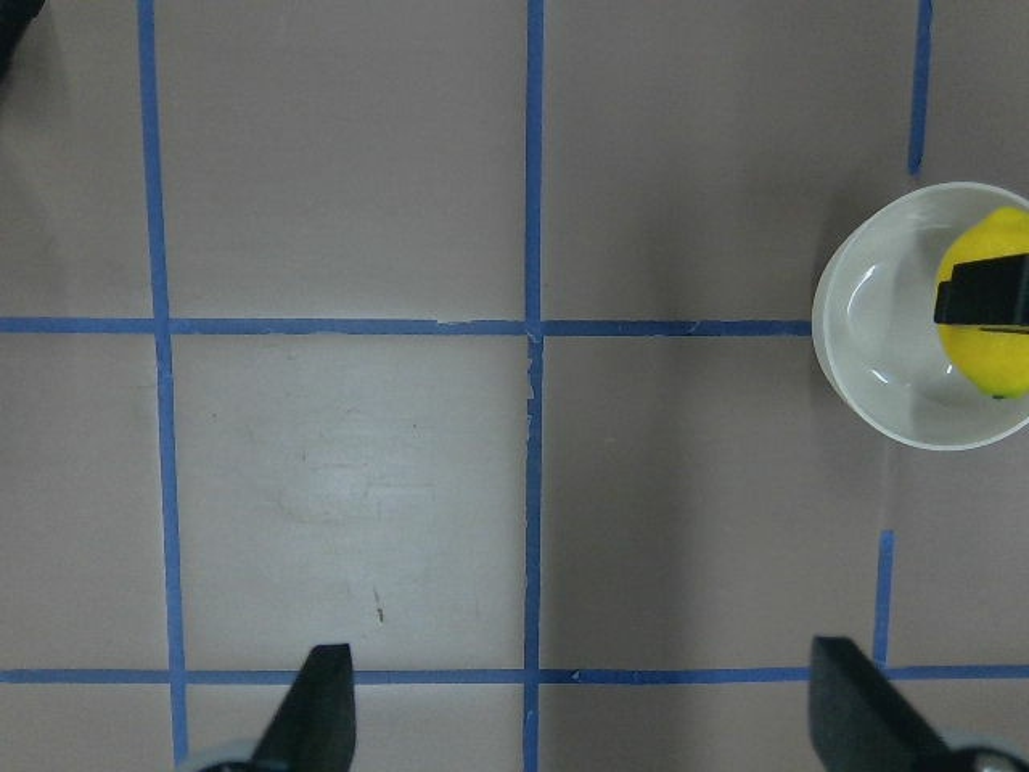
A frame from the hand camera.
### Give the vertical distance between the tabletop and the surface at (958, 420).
2.5 cm

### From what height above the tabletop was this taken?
49.2 cm

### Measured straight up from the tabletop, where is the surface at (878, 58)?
0.0 cm

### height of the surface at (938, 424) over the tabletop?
2.1 cm

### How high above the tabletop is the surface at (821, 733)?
37.0 cm

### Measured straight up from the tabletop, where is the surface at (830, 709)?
37.2 cm

